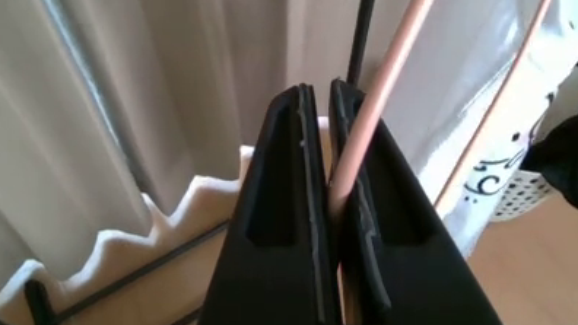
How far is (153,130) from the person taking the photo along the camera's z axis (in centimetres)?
103.5

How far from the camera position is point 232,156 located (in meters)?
1.28

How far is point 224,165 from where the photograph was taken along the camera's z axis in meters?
1.29

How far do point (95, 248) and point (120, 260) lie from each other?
0.271 feet

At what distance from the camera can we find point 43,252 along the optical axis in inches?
43.34

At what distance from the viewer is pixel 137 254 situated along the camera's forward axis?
1.26 meters

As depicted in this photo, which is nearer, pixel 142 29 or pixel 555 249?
pixel 142 29

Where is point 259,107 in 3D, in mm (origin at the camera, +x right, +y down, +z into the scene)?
(-80, -146, 1232)

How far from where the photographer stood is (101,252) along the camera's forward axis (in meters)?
1.26

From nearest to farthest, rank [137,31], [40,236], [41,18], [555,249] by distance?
[41,18] → [137,31] → [40,236] → [555,249]

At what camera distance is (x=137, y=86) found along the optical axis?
0.92m

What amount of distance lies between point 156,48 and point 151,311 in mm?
642

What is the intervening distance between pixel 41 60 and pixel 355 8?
2.228 feet

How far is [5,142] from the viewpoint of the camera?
2.859 ft

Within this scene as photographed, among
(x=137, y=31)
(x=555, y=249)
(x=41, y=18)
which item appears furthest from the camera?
(x=555, y=249)

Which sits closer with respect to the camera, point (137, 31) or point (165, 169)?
point (137, 31)

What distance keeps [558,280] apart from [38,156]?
50.62 inches

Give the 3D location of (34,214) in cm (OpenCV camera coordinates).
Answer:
(-55.2, 11.3, 102.2)

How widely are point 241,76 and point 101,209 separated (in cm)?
47.9

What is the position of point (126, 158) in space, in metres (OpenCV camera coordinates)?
(-0.365, -0.011, 1.052)

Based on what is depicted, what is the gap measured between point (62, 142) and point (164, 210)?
0.35 m

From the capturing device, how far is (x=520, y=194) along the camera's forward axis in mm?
1126

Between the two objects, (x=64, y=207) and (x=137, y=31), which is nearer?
(x=137, y=31)
